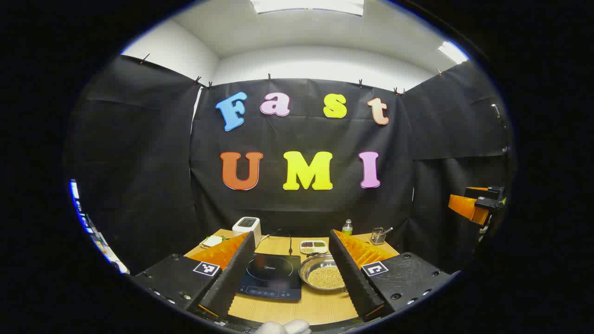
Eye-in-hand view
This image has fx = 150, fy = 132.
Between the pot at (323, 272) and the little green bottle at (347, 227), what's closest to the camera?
The pot.

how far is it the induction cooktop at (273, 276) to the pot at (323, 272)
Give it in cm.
18.8cm.

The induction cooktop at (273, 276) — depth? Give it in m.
0.415m.

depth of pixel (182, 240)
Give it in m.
0.709m.

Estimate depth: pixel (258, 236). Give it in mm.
760mm.

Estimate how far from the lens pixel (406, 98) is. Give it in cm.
87.7cm.

